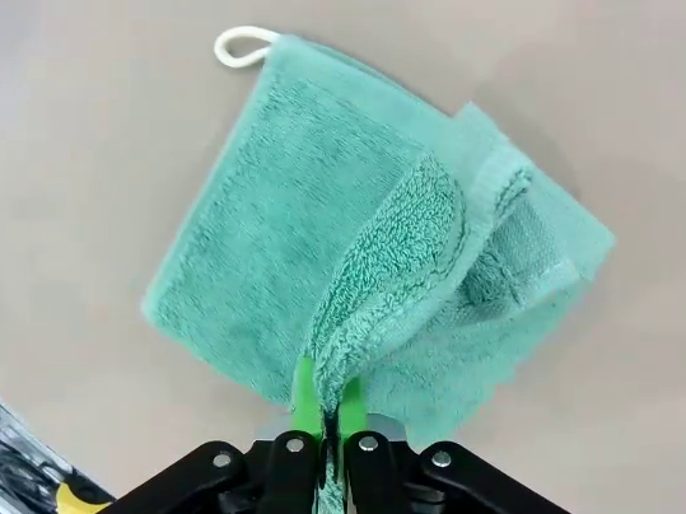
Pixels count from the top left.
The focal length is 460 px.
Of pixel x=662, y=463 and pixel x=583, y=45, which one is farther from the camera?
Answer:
pixel x=662, y=463
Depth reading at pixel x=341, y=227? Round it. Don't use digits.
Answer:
twenty-two centimetres
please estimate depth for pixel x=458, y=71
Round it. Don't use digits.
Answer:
nineteen centimetres
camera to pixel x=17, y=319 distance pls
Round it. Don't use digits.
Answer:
twenty-seven centimetres
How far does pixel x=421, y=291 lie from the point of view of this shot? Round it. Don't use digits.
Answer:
thirteen centimetres
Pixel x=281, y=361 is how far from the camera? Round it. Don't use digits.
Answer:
twenty-five centimetres
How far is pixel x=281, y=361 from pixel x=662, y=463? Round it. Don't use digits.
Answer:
twenty-seven centimetres
